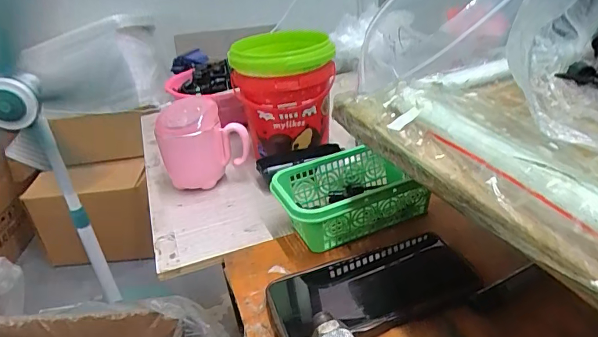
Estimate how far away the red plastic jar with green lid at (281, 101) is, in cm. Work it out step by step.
Opposite edges: (279, 31), (279, 153)
Real size ≈ 16.5 cm
Size in pixels = 153 - 31 = 122 px
Focal length ≈ 430 px
Distance = focal length · real size / size in pixels = 430 · 16.5 / 122 = 58.2 cm
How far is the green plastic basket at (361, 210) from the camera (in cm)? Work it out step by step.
Opposite edges: (300, 237), (427, 189)
Real size ≈ 13.9 cm
Size in pixels = √((427 - 300)² + (237 - 189)²) = 136 px
Distance = focal length · real size / size in pixels = 430 · 13.9 / 136 = 43.9 cm
